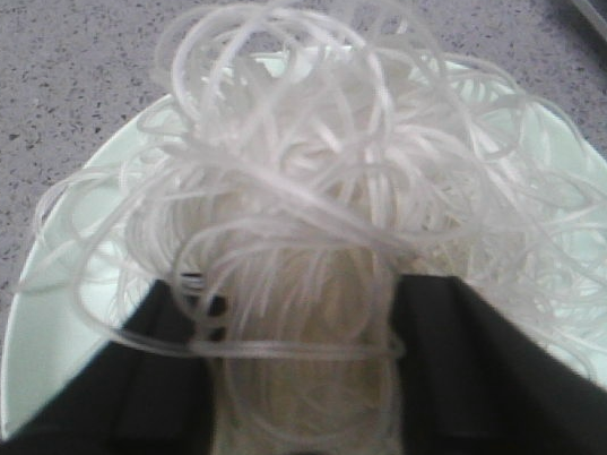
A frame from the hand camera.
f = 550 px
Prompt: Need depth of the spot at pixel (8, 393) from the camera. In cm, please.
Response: 14.9 cm

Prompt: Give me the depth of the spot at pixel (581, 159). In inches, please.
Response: 6.6 in

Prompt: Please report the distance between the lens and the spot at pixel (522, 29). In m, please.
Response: 0.214 m

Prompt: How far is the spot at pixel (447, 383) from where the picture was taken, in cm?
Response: 8.5 cm

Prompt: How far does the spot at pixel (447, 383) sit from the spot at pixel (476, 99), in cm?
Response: 11.9 cm

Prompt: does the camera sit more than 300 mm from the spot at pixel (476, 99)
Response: nope

